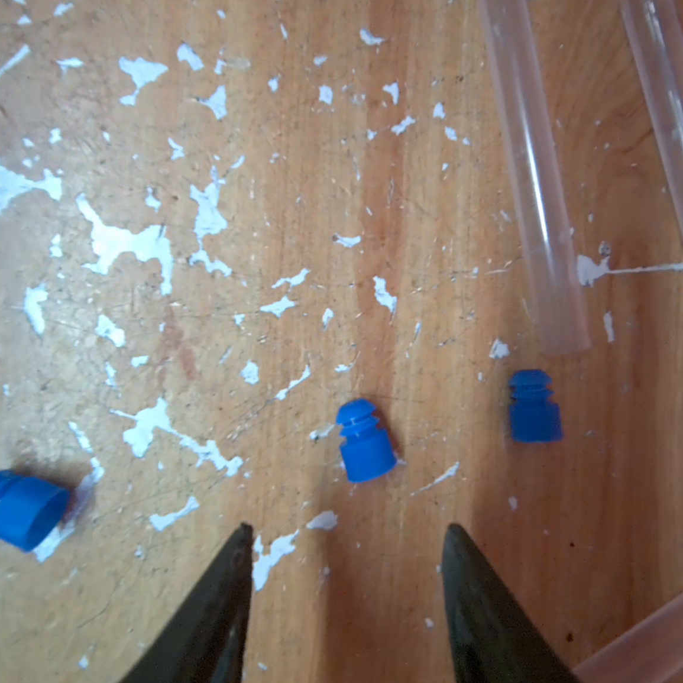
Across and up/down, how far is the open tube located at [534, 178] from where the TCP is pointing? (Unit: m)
0.065 m to the right, then 0.067 m up.
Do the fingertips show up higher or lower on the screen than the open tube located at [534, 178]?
Lower.
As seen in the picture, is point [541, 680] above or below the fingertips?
Below.
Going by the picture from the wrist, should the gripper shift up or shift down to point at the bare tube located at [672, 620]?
Down.
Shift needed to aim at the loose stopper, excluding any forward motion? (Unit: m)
0.004 m to the right, then 0.002 m up.
